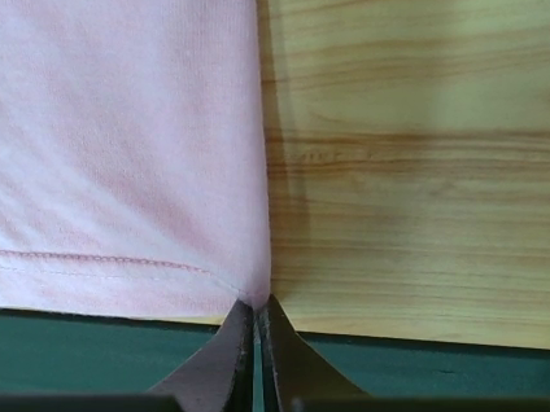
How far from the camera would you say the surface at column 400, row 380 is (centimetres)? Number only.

15.6

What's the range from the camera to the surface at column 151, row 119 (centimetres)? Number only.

11.6

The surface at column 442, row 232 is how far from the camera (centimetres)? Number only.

12.3

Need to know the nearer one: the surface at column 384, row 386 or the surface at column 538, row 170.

surface at column 538, row 170

